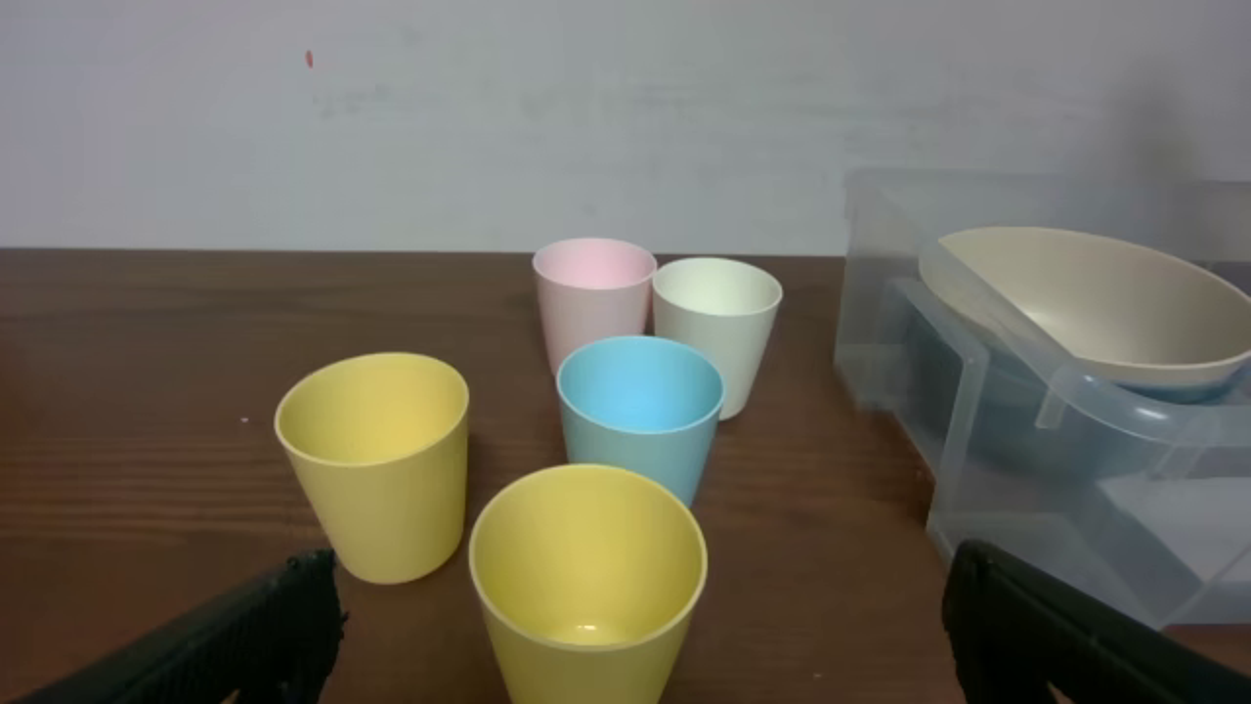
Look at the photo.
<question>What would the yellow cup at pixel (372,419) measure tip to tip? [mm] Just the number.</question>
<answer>99</answer>
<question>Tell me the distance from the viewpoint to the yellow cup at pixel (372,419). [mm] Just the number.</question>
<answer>293</answer>
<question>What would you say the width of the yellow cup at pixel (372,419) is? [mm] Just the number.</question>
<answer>67</answer>
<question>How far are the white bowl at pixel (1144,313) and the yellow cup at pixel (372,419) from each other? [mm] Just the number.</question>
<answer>462</answer>
